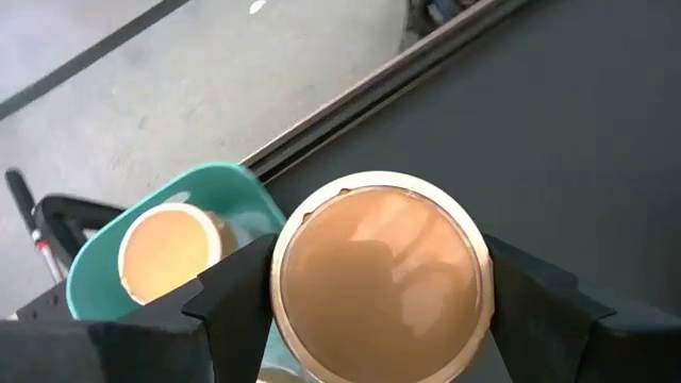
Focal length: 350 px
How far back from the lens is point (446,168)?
approximately 30.0 cm
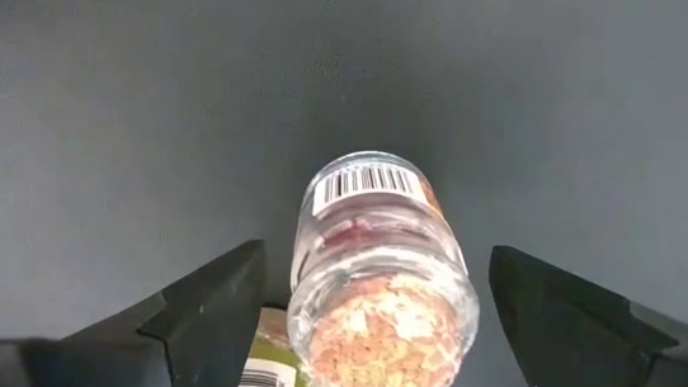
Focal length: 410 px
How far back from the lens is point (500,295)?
approximately 10.0 cm
